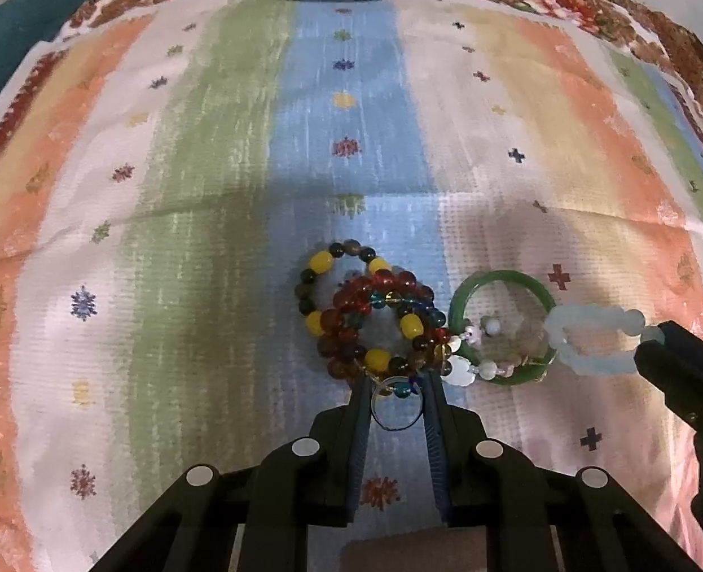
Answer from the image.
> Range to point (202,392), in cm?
Point (202,392) sits about 17.5 cm away.
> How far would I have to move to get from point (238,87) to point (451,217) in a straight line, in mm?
Around 220 mm, point to point.
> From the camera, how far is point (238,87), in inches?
Roughly 10.4 in from the viewpoint.
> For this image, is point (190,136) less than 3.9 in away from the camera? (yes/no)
No
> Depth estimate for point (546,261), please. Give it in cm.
21.3 cm, roughly.
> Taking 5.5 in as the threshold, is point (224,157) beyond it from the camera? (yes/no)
Yes
